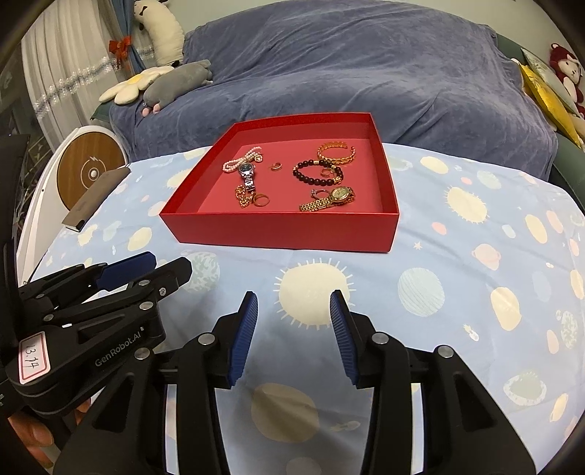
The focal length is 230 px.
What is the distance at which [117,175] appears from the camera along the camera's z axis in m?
0.427

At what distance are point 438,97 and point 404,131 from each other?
0.208 m

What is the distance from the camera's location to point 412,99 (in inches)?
22.56

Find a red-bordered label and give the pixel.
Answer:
(34, 356)

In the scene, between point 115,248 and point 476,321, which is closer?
point 476,321

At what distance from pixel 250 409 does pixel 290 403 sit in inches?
1.22

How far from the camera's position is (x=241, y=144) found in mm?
392

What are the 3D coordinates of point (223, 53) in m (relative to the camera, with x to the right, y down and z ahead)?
(-0.434, -1.150, 1.003)

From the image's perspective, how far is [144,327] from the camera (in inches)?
2.95

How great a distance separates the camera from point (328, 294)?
0.185m

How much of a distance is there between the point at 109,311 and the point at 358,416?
166 millimetres

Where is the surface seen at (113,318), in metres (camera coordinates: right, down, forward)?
(-0.074, 0.034, 0.067)

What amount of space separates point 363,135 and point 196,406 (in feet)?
1.291

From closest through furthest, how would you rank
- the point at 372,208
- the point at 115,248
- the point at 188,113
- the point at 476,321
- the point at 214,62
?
the point at 476,321
the point at 372,208
the point at 115,248
the point at 188,113
the point at 214,62

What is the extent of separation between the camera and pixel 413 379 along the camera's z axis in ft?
0.207

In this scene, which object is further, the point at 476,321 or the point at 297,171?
the point at 297,171

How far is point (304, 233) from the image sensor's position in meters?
0.199

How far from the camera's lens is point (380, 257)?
0.654 ft
